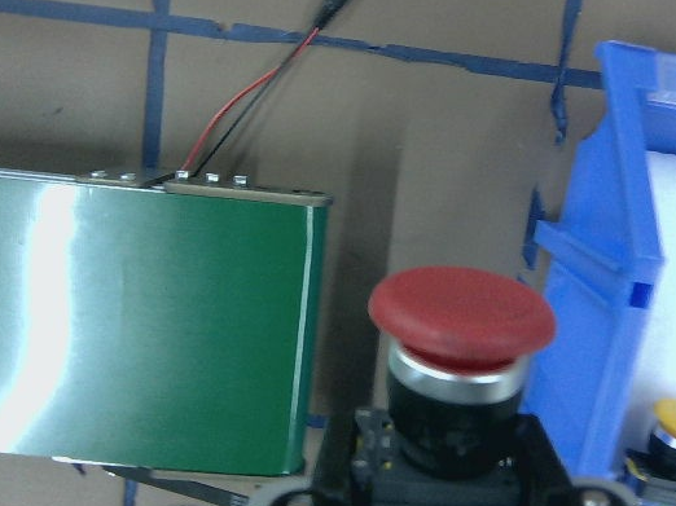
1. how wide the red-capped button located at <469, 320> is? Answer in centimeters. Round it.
About 4 centimeters, judging by the image.
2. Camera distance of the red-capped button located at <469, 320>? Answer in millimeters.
That's 128 millimeters.
